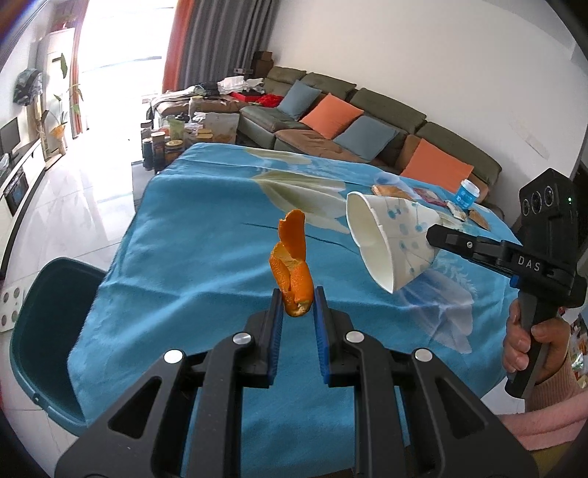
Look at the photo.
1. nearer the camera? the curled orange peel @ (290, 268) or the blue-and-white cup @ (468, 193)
the curled orange peel
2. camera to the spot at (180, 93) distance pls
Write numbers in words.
one hundred eighty-eight centimetres
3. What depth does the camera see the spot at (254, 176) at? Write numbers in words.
thirty-two centimetres
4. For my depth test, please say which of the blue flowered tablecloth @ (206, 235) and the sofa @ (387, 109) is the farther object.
the sofa
